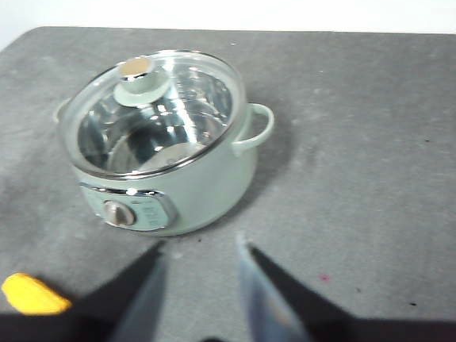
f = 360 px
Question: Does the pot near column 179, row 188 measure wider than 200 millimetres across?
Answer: Yes.

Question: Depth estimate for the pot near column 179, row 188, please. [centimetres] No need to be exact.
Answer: It's roughly 39 centimetres from the lens.

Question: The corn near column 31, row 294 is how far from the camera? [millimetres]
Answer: It's 431 millimetres away.

